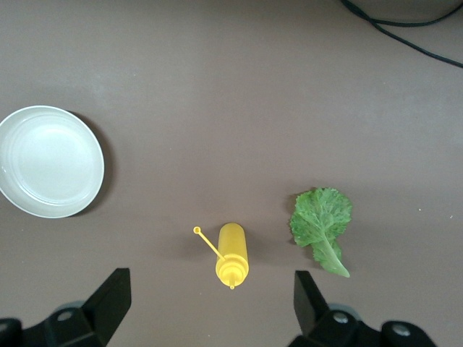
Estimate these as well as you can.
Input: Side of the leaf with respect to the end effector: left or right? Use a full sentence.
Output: In the photo, the leaf is found to the right of the gripper.
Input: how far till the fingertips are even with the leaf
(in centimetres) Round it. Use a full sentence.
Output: Looking down the gripper's axis, the fingertips are behind the leaf by 34 centimetres.
